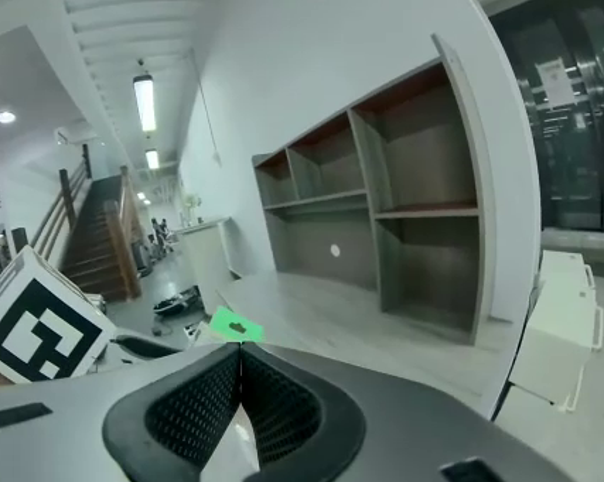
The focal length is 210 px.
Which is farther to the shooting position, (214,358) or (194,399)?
(214,358)

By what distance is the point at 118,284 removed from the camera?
209.9 cm

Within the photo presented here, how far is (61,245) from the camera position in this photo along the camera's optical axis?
2.138 metres

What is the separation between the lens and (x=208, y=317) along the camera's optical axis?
1.524m

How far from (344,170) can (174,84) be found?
8.661ft

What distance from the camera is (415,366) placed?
39.4 cm

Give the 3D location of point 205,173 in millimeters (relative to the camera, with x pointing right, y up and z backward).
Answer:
(-1052, 772, -2149)

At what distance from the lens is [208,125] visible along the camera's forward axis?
1693 millimetres

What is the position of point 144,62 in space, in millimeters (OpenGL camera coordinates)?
(-1505, 1886, -1408)

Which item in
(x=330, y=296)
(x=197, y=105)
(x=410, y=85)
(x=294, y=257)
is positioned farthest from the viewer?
(x=197, y=105)

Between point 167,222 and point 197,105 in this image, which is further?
point 167,222

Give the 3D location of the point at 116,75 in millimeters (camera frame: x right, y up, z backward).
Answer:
(-1853, 1810, -1353)

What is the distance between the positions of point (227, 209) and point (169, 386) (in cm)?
197.9

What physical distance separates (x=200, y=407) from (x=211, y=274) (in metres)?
1.570

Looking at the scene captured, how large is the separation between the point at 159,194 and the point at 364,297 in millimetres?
3882

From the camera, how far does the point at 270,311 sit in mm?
716

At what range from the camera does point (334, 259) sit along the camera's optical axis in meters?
0.909

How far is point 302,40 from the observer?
63.9cm

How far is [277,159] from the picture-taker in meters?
0.906

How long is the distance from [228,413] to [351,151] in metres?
0.743

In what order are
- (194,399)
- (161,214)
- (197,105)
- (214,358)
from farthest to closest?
(161,214) → (197,105) → (214,358) → (194,399)

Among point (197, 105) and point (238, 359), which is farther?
point (197, 105)

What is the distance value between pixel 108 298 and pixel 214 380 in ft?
10.429
